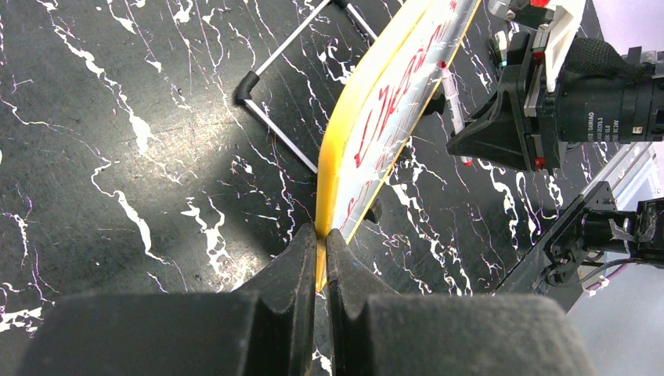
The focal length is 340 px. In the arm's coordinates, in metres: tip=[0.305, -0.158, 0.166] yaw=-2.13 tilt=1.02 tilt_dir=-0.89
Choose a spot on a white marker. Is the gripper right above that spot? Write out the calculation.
White marker: pixel (460, 121)
Where the gripper would land: (236, 221)
Gap right in the image ≈ 0.187 m
Gap up in the image ≈ 0.093 m
Image right, in the arm's axes = (cos(yaw), sin(yaw)) = (cos(-2.13), sin(-2.13)) = (-0.531, -0.848)
Image up, in the arm's axes = (-sin(yaw), cos(yaw)) = (0.848, -0.531)
Move = gap right × image right + gap up × image up = 0.187 × (-0.531, -0.848) + 0.093 × (0.848, -0.531) = (-0.020, -0.208) m
Target = tip + move = (0.305, -0.158) + (-0.020, -0.208) = (0.285, -0.366) m
Length of the move = √((-0.020)² + (-0.208)²) = 0.209 m
Lined up (within 0.02 m)? 0.209 ≥ 0.02, so no
